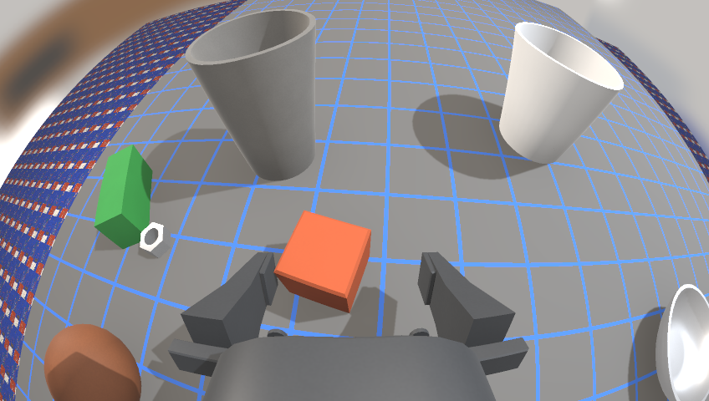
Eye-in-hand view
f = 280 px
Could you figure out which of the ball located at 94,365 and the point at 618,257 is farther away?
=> The point at 618,257
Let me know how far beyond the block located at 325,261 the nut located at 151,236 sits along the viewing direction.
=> 3.8 centimeters
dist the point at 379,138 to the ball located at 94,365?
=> 22.0 centimeters
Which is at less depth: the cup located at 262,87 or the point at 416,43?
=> The cup located at 262,87
